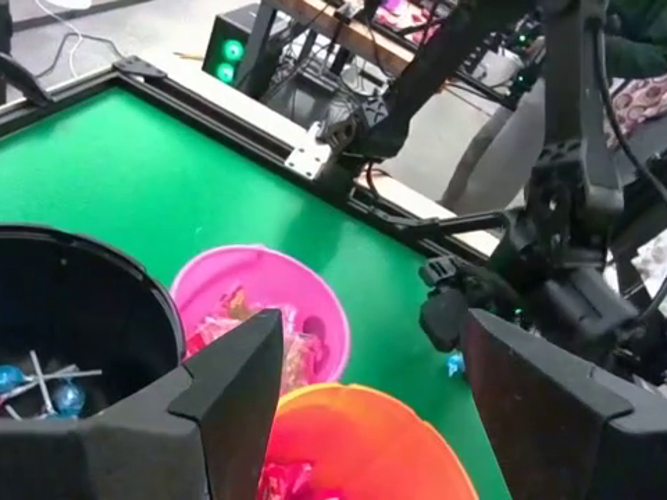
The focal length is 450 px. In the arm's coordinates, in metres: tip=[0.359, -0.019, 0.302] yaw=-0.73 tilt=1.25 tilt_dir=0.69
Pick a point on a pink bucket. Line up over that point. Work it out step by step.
Pink bucket: pixel (277, 282)
Going straight down, the gripper lands: below the picture
Error right in the picture: about 0.023 m
Error up in the picture: about 0.230 m
Picture right, in the arm's axes = (cos(yaw), sin(yaw)) = (cos(-0.73), sin(-0.73)) = (0.745, -0.667)
Picture up, in the arm's axes = (-sin(yaw), cos(yaw)) = (0.667, 0.745)
Move = error right * picture right + error up * picture up = 0.023 * (0.745, -0.667) + 0.230 * (0.667, 0.745) = (0.171, 0.156) m
Goal = tip + move = (0.359, -0.019) + (0.171, 0.156) = (0.530, 0.137) m
Distance to move = sqrt(0.171^2 + 0.156^2) = 0.231 m
Lined up before the move (within 0.02 m)? 0.231 >= 0.02, so no
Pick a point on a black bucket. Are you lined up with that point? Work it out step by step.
Black bucket: pixel (9, 290)
Going straight down, the gripper lands: below the picture
Error right in the picture: about -0.164 m
Error up in the picture: about 0.150 m
Picture right, in the arm's axes = (cos(yaw), sin(yaw)) = (cos(-0.73), sin(-0.73)) = (0.745, -0.667)
Picture up, in the arm's axes = (-sin(yaw), cos(yaw)) = (0.667, 0.745)
Move = error right * picture right + error up * picture up = -0.164 * (0.745, -0.667) + 0.150 * (0.667, 0.745) = (-0.022, 0.221) m
Goal = tip + move = (0.359, -0.019) + (-0.022, 0.221) = (0.337, 0.202) m
Distance to move = sqrt((-0.022)^2 + 0.221^2) = 0.222 m
Lined up (within 0.02 m)? 0.222 >= 0.02, so no
